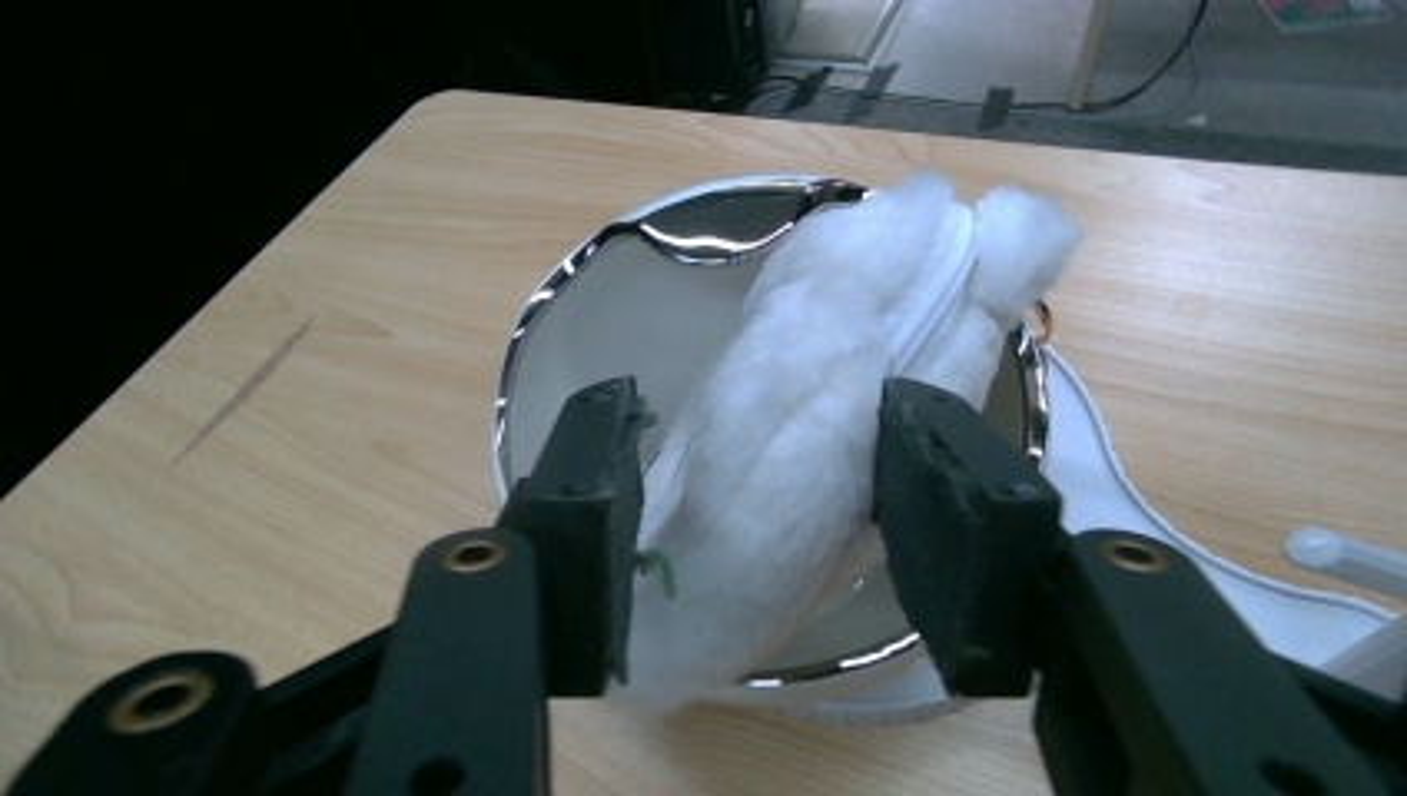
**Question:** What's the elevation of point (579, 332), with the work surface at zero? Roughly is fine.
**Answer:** 9 centimetres.

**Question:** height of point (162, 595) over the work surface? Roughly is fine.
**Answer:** 0 centimetres.

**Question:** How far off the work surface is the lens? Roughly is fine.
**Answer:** 23 centimetres.

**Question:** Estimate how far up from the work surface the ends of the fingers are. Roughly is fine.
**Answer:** 13 centimetres.

